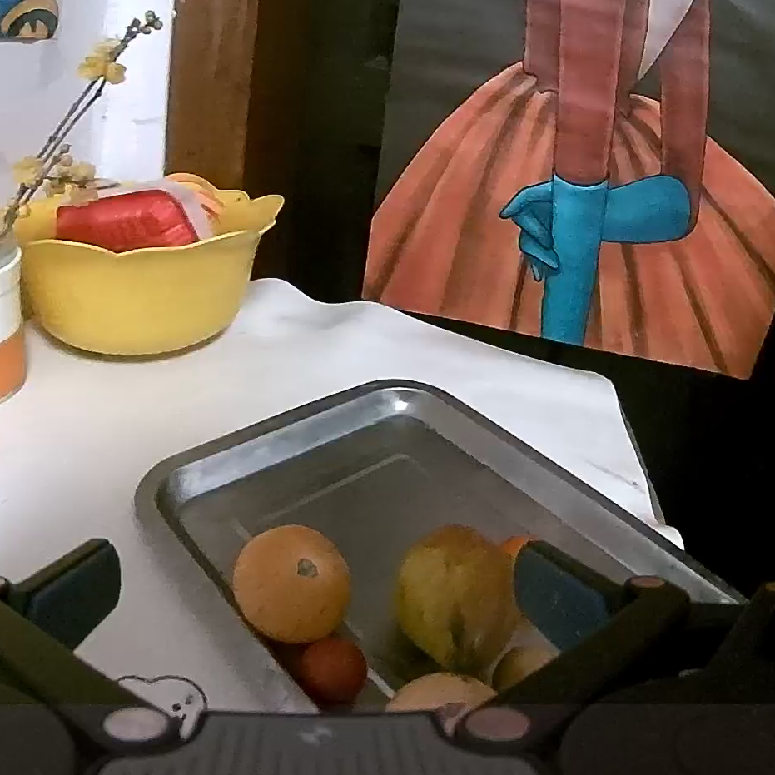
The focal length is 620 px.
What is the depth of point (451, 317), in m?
0.803
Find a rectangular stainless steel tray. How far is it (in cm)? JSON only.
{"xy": [374, 466], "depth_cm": 34.5}
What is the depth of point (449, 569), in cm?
21.3
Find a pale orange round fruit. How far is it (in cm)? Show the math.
Location: (290, 579)
Opposite edges: (232, 584), (350, 584)
Size in pixels = 350 − 232 = 118 px
Actual size ≈ 4.6 cm
Distance from the camera = focal length × actual size ÷ size in pixels = 620 × 4.6 ÷ 118 = 24.2 cm
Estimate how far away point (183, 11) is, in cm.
46.5
